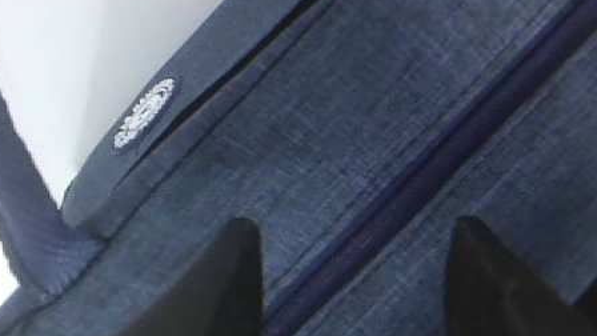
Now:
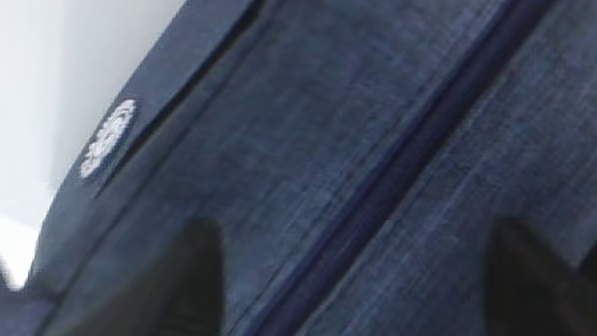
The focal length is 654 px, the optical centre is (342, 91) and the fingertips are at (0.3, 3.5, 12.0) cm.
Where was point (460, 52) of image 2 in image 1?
[506, 60]
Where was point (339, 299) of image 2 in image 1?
[362, 284]
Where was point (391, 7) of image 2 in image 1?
[444, 6]
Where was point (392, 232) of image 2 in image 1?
[421, 226]
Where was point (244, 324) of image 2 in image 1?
[270, 296]
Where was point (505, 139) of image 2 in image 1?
[540, 149]
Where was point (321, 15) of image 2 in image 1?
[378, 4]
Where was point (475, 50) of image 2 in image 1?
[521, 59]
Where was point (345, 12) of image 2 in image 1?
[400, 4]
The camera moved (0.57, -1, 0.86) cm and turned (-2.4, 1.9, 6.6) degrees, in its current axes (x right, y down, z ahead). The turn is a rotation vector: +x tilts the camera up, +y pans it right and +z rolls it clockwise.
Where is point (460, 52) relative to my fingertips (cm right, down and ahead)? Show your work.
Match in image 1: (506, 60)
Lens distortion: small
With the camera's turn undone = (506, 60) rotated by (2.4, -1.9, -6.6) degrees = (478, 16)
Parallax in y = 16 - 52 = -36 px
Pixels from centre = 16 - 91 = -75 px
Depth = (focal length * move down - pixels from centre * move ahead) / parallax = (654 * (-1) - (-75) * 0.86) / (-36) = (-654 - (-64.5)) / (-36) = -589.5 / (-36) = 16.4 cm
Right of the camera = (x - centre x) * depth / focal length = (460 - 342) * 16.4 / 654 = 3.0 cm
Down from the camera = (y - centre y) * depth / focal length = (52 - 91) * 16.4 / 654 = -1.0 cm
From the fingertips = (right, down, depth) - fingertips = (3.0, -1.0, 16.4) - (0.3, 3.5, 12.0) = (2.7, -4.5, 4.4) cm
Would closing now pinch that exact spot? no
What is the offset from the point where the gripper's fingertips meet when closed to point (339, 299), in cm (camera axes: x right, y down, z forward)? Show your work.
Match in image 1: (362, 284)
Lens distortion: small
With the camera's turn undone = (362, 284) rotated by (2.4, -1.9, -6.6) degrees = (360, 252)
Parallax in y = 252 - 299 = -47 px
Pixels from centre = 252 - 91 = 161 px
Depth = (focal length * move down - pixels from centre * move ahead) / parallax = (654 * (-1) - 161 * 0.86) / (-47) = (-654 - 138.46) / (-47) = -792.46 / (-47) = 16.9 cm
Right of the camera = (x - centre x) * depth / focal length = (339 - 342) * 16.9 / 654 = -0.1 cm
Down from the camera = (y - centre y) * depth / focal length = (299 - 91) * 16.9 / 654 = 5.4 cm
From the fingertips = (right, down, depth) - fingertips = (-0.1, 5.4, 16.9) - (0.3, 3.5, 12.0) = (-0.4, 1.9, 4.9) cm
Would closing now pinch that exact spot? no
